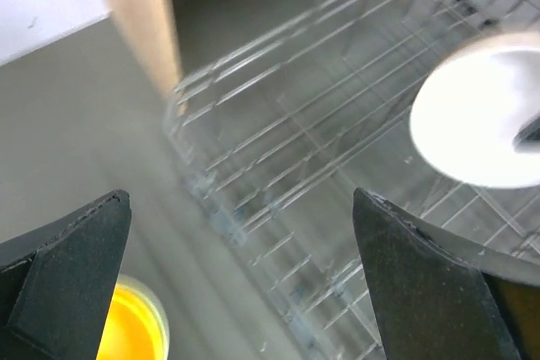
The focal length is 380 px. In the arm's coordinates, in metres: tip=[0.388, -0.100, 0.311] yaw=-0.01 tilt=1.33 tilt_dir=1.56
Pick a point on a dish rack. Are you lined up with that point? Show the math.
Dish rack: at (292, 123)
Going straight down, the gripper lands at: (239, 287)
Gap right in the image ≈ 0.067 m
Gap up in the image ≈ 0.199 m
Image right, in the arm's axes = (cos(yaw), sin(yaw)) = (cos(-0.01), sin(-0.01)) = (1.000, -0.010)
Image up, in the arm's axes = (-sin(yaw), cos(yaw)) = (0.010, 1.000)
Move = gap right × image right + gap up × image up = 0.067 × (1.000, -0.010) + 0.199 × (0.010, 1.000) = (0.069, 0.198) m
New position = tip + move = (0.388, -0.100) + (0.069, 0.198) = (0.457, 0.098) m
Length of the move = √(0.069² + 0.198²) = 0.210 m
Lined up (within 0.02 m)? 0.210 ≥ 0.02, so no
